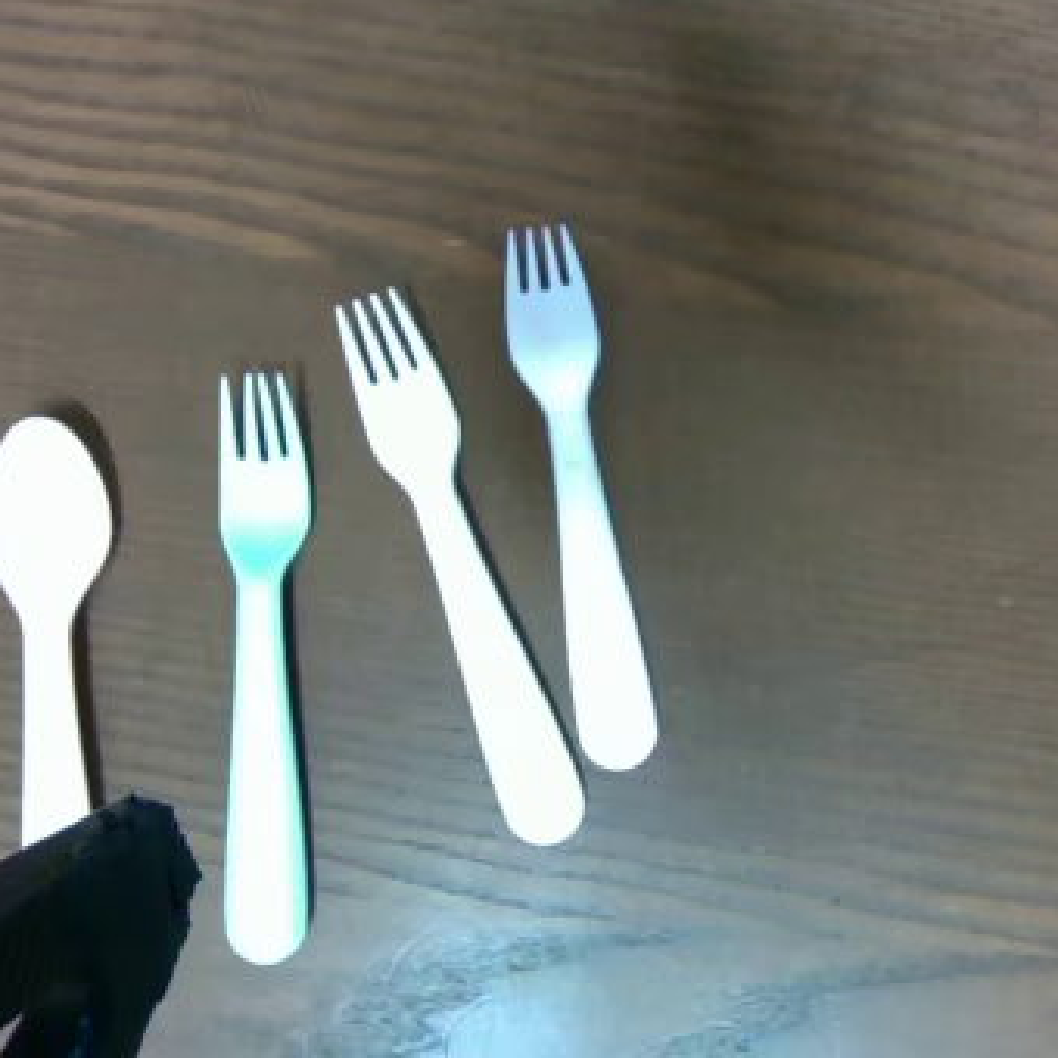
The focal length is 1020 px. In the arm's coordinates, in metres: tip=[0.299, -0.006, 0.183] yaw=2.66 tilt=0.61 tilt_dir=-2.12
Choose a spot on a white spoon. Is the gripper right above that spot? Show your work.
White spoon: pixel (51, 496)
Where the gripper would land: (613, 720)
Gap right in the picture ≈ -0.159 m
Gap up in the picture ≈ 0.060 m
Picture right, in the arm's axes = (cos(yaw), sin(yaw)) = (cos(2.66), sin(2.66)) = (-0.886, 0.463)
Picture up, in the arm's axes = (-sin(yaw), cos(yaw)) = (-0.463, -0.886)
Move = gap right * picture right + gap up * picture up = -0.159 * (-0.886, 0.463) + 0.060 * (-0.463, -0.886) = (0.113, -0.127) m
Goal = tip + move = (0.299, -0.006) + (0.113, -0.127) = (0.412, -0.133) m
Distance to move = sqrt(0.113^2 + (-0.127)^2) = 0.170 m
Lined up (within 0.02 m)? 0.170 >= 0.02, so no
